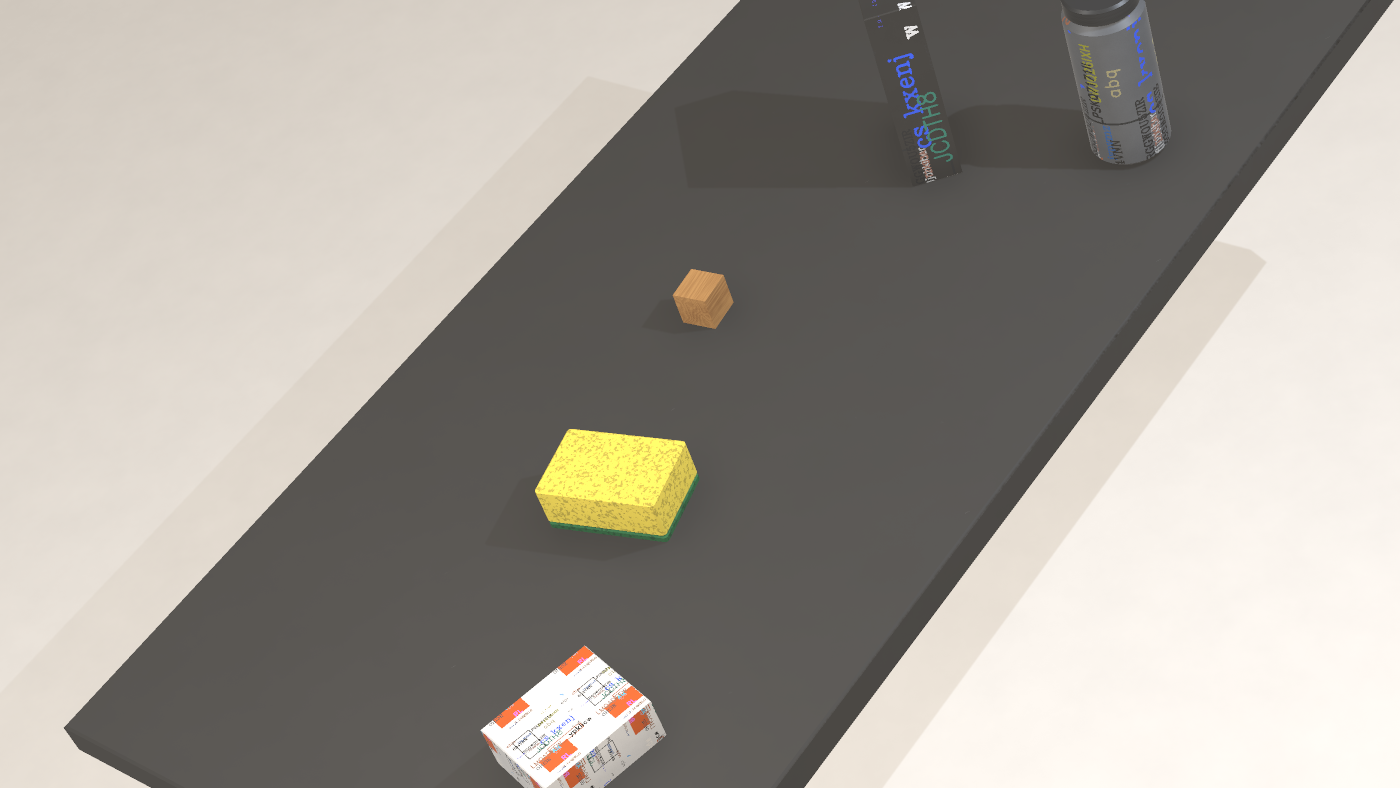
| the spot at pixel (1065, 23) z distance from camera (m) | 2.0 |
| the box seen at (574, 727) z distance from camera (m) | 1.8 |
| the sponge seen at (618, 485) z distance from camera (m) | 1.9 |
